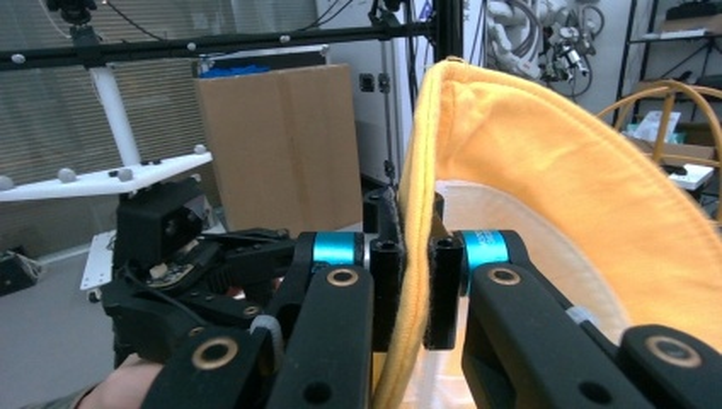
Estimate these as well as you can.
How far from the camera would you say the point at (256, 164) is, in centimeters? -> 168.3 cm
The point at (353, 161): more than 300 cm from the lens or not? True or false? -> false
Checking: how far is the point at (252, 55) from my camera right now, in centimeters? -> 176.8 cm
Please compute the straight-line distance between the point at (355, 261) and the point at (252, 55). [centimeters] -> 190.6 cm
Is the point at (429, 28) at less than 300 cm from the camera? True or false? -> true
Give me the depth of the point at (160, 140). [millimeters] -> 2338 mm
